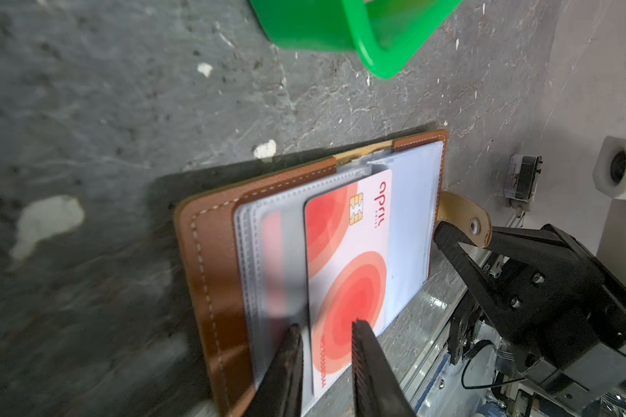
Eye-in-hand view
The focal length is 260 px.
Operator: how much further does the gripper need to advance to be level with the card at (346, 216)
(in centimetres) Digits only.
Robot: 2.6
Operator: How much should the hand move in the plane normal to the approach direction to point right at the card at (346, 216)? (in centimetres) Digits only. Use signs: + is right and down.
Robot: [0.8, -3.4]
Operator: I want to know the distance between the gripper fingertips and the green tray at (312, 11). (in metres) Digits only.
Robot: 0.094
